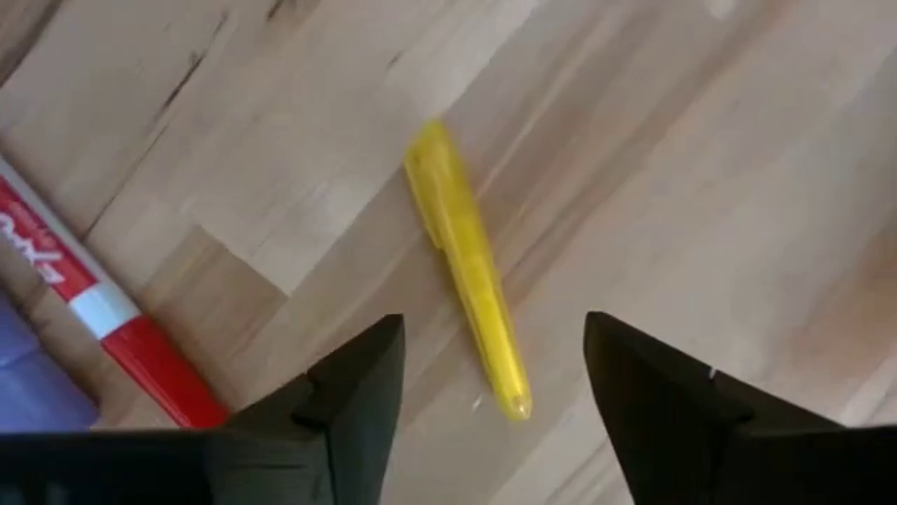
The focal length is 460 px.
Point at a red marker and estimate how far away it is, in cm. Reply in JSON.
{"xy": [119, 330], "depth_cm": 11.7}
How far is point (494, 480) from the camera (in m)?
0.142
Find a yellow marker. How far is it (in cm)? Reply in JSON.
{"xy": [466, 267], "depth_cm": 12.6}
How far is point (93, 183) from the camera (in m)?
0.119
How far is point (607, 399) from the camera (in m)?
0.093
